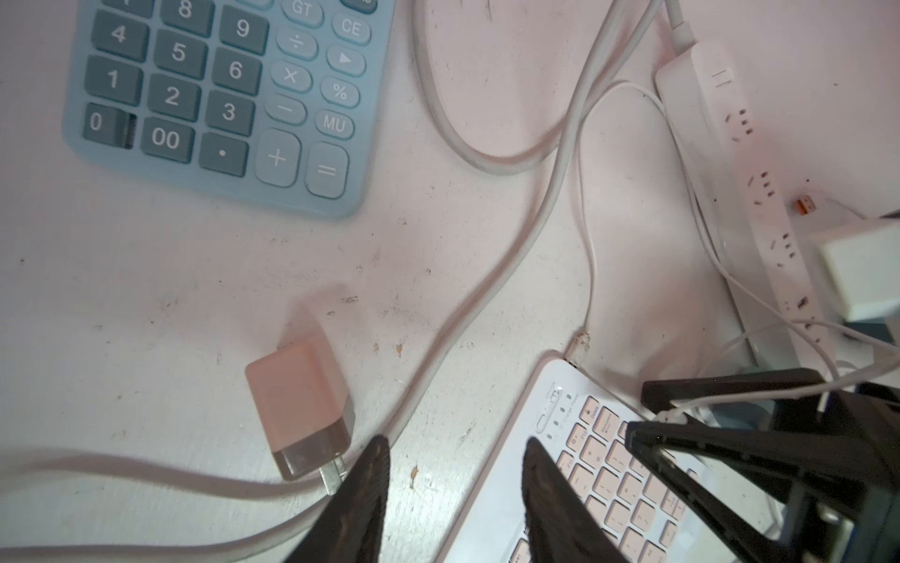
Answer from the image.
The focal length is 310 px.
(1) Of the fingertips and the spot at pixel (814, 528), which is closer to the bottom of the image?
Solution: The spot at pixel (814, 528).
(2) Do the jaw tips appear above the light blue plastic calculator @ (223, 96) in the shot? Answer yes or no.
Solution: No.
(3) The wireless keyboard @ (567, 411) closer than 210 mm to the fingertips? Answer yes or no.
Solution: Yes.
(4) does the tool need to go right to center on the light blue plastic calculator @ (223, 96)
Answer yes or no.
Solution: No.
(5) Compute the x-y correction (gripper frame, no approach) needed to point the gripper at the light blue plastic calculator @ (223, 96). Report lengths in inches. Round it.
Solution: 4 in left and 4 in up.
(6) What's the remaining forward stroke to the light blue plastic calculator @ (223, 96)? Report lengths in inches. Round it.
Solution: 4 in forward.
